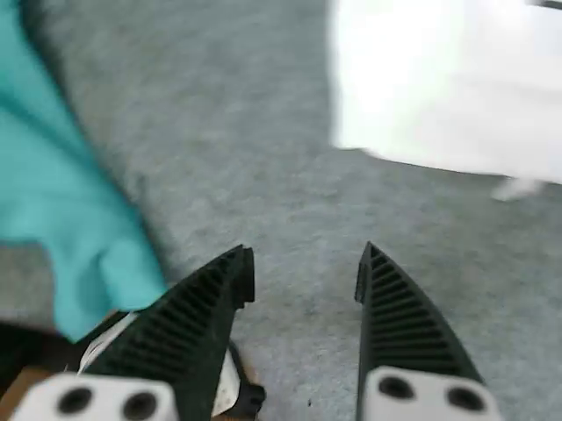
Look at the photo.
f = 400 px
1. If I'm looking through this camera, how far away is point (270, 349)?
About 10.8 inches from the camera.
2. What's the range from the camera to point (469, 118)?
It's 7.0 inches away.
3. Point (152, 338) or point (471, 356): which one is nearer the camera?
Point (152, 338) is nearer the lens.
4. hey which is further back, point (273, 128) or point (340, 258)
Point (340, 258) is the farther one.
5. Guess how far point (469, 126) is from the lens.
Looks like 7.0 inches.
6. Estimate how far point (340, 258) lies from point (270, 349) in the physical scene.
About 3.4 inches, straight-line.
